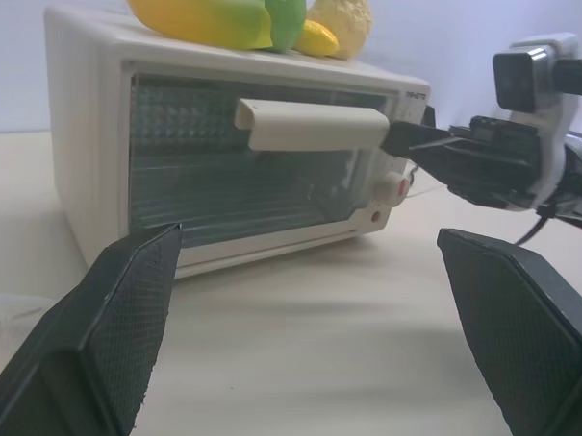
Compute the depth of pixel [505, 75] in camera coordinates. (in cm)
24.4 cm.
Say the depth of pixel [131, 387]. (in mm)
69 mm.
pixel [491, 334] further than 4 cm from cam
Yes.
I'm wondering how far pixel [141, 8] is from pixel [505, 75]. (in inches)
9.6 in.
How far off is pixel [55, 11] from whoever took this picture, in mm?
241 mm.
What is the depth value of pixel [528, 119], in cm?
24.4 cm.
